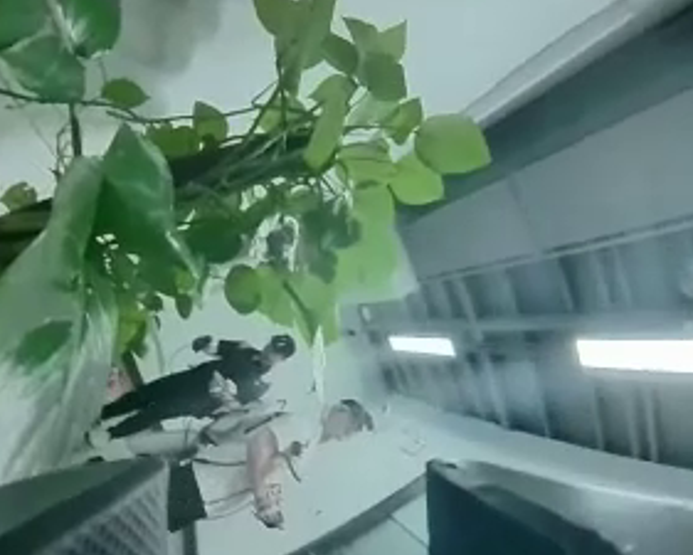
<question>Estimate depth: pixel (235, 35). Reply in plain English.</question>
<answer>2.3 ft or so.</answer>
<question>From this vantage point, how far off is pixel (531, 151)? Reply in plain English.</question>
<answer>Pixel (531, 151) sits about 7.5 ft away.</answer>
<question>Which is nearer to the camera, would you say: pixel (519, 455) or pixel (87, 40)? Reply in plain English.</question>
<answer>The closer one is pixel (87, 40).</answer>
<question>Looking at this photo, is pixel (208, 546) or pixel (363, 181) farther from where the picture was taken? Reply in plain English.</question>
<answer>Pixel (208, 546) lies farther out.</answer>
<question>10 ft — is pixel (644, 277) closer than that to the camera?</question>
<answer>Yes</answer>
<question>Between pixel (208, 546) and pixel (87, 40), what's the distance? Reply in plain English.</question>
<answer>Straight line: 14.6 ft.</answer>
